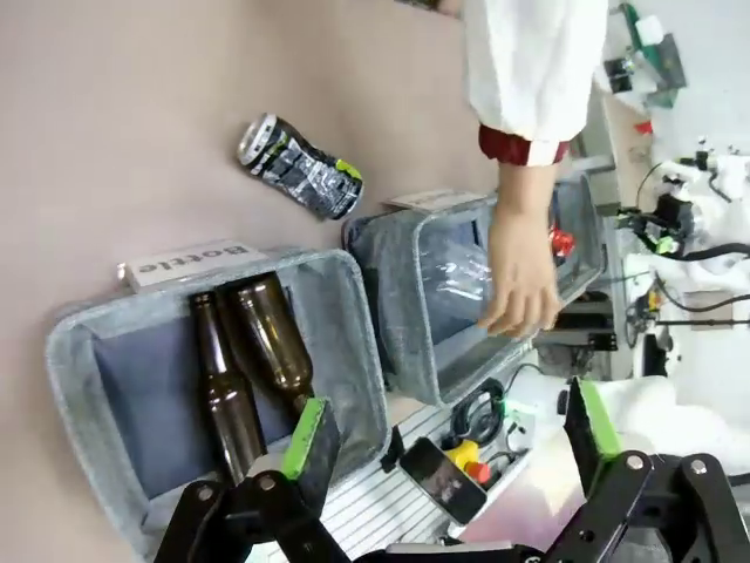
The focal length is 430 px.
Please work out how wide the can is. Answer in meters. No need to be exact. ~0.06 meters.
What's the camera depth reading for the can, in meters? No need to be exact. ~0.38 meters.
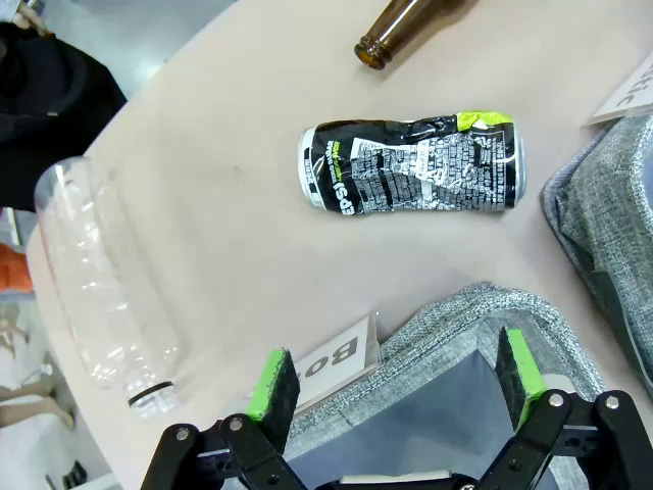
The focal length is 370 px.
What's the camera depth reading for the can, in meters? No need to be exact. ~0.19 meters.
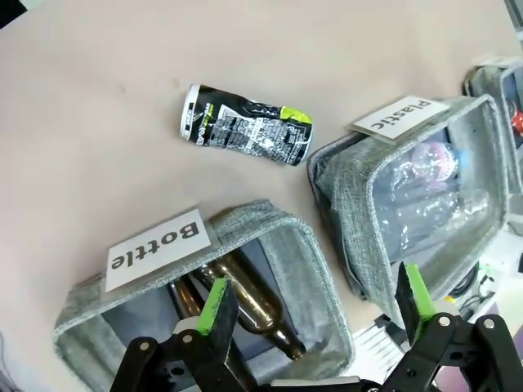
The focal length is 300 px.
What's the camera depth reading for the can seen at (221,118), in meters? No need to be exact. ~0.26 meters.
